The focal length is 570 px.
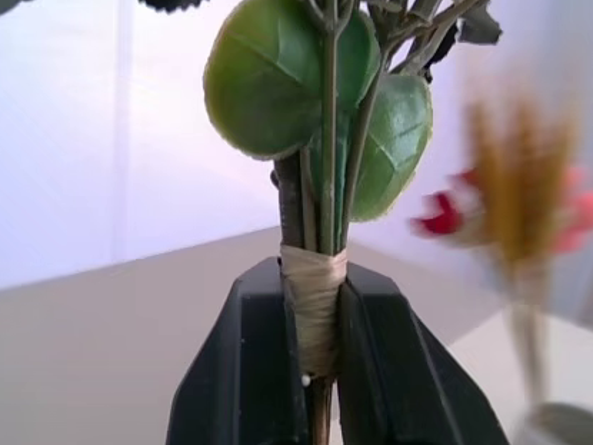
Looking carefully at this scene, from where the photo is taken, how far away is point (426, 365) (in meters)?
0.071

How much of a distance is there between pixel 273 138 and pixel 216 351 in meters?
0.033

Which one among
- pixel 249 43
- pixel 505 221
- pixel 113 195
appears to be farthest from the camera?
pixel 113 195

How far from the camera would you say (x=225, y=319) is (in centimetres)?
7.8

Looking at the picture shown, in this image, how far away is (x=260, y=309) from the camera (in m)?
0.080

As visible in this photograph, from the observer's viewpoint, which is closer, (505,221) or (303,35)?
(303,35)

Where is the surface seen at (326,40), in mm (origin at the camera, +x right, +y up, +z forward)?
(4, 26, 81)

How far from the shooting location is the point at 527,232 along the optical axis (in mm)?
266

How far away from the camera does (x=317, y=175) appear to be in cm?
8.6

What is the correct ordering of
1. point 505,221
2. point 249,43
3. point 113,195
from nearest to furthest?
point 249,43
point 505,221
point 113,195

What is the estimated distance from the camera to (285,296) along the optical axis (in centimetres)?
8.4

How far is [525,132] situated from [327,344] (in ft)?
0.666

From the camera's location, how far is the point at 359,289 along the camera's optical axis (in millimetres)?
86

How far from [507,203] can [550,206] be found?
19mm

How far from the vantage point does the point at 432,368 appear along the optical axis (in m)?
0.071

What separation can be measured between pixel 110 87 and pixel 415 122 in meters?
0.631

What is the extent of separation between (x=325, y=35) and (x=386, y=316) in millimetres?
41

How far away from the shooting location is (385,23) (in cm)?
8.9

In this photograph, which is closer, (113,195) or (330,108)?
(330,108)

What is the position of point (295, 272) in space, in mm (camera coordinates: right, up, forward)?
(0, -8, 90)

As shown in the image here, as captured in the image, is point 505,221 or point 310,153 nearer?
point 310,153

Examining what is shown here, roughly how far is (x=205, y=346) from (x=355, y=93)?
0.139 ft

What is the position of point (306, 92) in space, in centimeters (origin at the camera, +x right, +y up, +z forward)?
(0.1, 1.9, 8.2)
